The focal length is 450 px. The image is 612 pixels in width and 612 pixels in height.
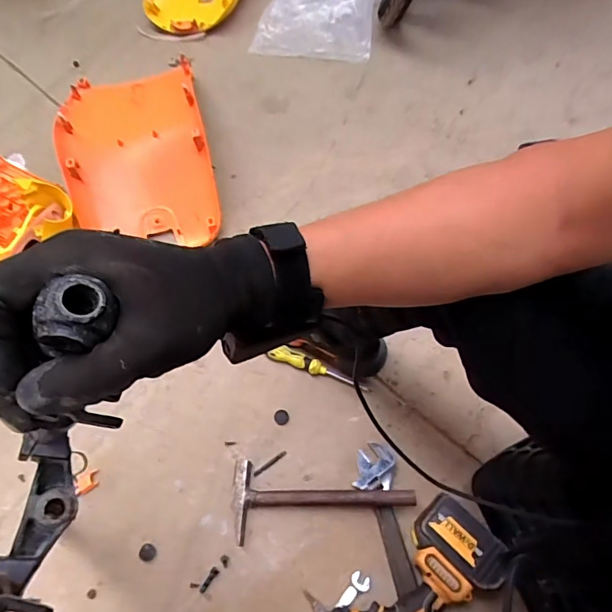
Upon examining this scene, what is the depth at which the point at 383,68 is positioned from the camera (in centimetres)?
124.3

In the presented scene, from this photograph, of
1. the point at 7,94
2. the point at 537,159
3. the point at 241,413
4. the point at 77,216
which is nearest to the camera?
the point at 537,159

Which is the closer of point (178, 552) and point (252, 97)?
point (178, 552)

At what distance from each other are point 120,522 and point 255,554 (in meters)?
0.218

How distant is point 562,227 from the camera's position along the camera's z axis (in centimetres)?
28.5

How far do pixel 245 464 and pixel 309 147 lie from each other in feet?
2.486

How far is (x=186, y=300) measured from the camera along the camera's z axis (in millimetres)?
219

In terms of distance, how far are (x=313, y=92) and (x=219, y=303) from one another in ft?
3.727

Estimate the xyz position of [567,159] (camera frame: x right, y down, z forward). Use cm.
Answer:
(16.1, -9.1, 28.1)

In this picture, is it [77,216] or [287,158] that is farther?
[287,158]

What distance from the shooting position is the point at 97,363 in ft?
0.633

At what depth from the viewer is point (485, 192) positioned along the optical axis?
0.286 meters

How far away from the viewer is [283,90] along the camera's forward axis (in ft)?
3.975

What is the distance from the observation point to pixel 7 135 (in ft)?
4.076

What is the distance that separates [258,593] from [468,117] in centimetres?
110.5

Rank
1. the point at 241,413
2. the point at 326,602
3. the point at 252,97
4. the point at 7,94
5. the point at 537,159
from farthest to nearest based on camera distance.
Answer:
the point at 7,94, the point at 252,97, the point at 241,413, the point at 326,602, the point at 537,159

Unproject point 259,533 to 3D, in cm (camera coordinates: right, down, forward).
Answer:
(-7.1, 34.7, 69.3)

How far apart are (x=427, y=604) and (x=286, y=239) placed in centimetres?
57.8

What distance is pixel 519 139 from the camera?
3.550 ft

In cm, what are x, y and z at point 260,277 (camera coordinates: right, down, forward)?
(-2.4, -1.5, 24.3)

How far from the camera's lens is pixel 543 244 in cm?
29.0

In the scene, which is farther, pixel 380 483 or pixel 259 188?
pixel 259 188

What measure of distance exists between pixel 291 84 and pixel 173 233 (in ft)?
1.828
